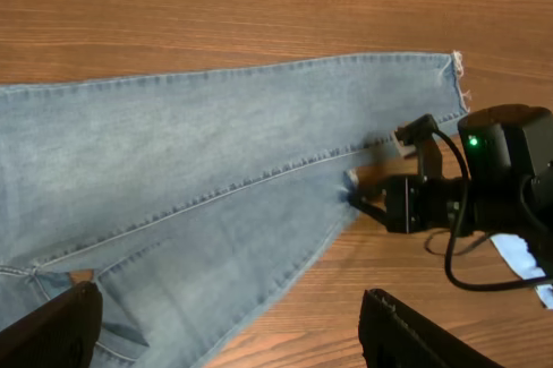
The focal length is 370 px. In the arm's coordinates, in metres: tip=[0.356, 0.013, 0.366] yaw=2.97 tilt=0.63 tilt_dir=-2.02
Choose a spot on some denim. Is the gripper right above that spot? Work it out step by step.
Denim: at (158, 180)
Where the gripper would land: (172, 241)
Error right in the image ≈ -0.020 m
Error up in the image ≈ 0.076 m
Image right, in the arm's axes = (cos(yaw), sin(yaw)) = (cos(2.97), sin(2.97)) = (-0.985, 0.171)
Image up, in the arm's axes = (-sin(yaw), cos(yaw)) = (-0.171, -0.985)
Move = error right × image right + error up × image up = -0.020 × (-0.985, 0.171) + 0.076 × (-0.171, -0.985) = (0.007, -0.078) m
Goal = tip + move = (0.356, 0.013) + (0.007, -0.078) = (0.363, -0.065) m
Length of the move = √(0.007² + (-0.078)²) = 0.078 m
Lined up (within 0.02 m)? 0.078 ≥ 0.02, so no
